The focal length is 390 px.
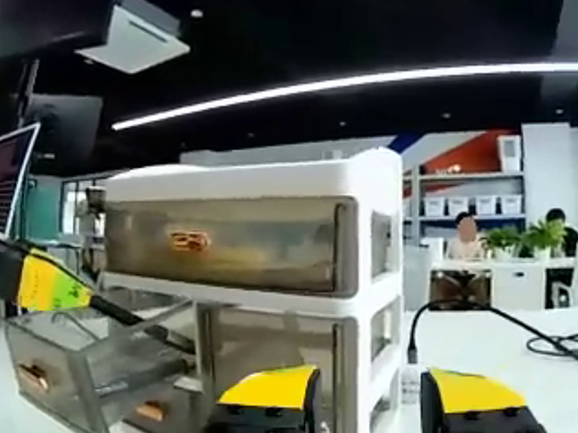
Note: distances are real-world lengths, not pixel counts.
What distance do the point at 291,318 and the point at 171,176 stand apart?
13.5cm

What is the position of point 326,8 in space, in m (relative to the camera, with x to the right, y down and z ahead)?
(0.256, -1.779, 2.959)

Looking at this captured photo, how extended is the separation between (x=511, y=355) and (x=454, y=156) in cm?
496.2

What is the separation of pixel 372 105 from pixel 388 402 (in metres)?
4.859

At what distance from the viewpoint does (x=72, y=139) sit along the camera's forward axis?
1850 millimetres

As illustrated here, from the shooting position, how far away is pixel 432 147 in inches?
200.17

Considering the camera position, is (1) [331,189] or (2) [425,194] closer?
(1) [331,189]

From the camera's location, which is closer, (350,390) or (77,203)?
(350,390)

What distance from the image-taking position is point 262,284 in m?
0.238

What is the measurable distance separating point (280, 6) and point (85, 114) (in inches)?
76.44

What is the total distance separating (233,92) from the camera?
454.0 cm

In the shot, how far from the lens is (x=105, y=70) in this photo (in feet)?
13.007

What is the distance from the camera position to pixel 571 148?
4.108 m

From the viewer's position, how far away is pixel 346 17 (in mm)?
3070

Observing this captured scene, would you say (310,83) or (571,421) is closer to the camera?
(571,421)

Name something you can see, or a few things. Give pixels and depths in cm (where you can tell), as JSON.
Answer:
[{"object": "cabinet", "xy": [249, 293], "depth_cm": 23.8}, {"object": "black cable", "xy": [569, 344]}, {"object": "pen", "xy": [103, 311]}]

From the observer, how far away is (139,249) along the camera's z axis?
0.947 ft

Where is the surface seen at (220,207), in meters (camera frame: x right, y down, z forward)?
(-0.046, -0.006, 0.254)
